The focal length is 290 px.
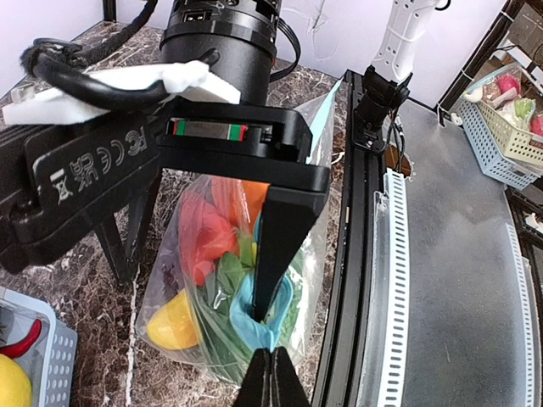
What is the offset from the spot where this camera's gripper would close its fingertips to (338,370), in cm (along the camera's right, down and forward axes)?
(8.7, 14.3, 21.0)

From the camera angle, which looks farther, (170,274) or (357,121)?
(357,121)

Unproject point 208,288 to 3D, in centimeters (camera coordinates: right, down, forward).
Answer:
(-3.5, 5.2, 17.4)

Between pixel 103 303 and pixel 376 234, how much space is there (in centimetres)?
38.6

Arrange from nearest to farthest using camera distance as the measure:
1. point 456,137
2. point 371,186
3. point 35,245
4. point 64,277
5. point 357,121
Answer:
point 35,245 → point 64,277 → point 371,186 → point 357,121 → point 456,137

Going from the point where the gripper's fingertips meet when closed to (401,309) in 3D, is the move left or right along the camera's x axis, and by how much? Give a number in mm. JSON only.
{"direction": "right", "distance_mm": 191}

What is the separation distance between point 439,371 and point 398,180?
0.340 m

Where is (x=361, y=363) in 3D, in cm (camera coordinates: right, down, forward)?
(12.1, 19.7, 31.2)

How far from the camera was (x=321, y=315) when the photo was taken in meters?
0.338

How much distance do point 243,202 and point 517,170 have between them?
2.556 feet

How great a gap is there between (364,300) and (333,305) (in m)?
0.047

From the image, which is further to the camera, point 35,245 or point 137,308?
point 137,308

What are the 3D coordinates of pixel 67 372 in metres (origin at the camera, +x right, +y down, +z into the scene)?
(-0.202, 0.172, 0.216)

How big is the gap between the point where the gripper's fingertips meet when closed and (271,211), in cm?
5.3

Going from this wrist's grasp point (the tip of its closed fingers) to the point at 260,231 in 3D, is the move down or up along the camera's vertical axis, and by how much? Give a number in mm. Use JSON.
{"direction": "up", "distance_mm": 44}

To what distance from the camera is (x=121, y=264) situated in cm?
15.2

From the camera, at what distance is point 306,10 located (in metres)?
0.605

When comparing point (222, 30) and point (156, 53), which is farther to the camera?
point (156, 53)

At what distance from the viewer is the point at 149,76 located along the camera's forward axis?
0.062m

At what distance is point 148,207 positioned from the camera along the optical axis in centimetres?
17.4

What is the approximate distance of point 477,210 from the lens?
52.3 centimetres

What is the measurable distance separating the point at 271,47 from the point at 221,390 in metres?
0.312

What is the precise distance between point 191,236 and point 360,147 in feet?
1.383

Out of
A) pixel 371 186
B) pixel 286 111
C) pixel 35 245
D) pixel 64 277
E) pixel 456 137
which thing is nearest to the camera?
pixel 35 245

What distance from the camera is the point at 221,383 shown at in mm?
270

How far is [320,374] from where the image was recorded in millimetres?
296

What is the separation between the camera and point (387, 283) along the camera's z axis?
380mm
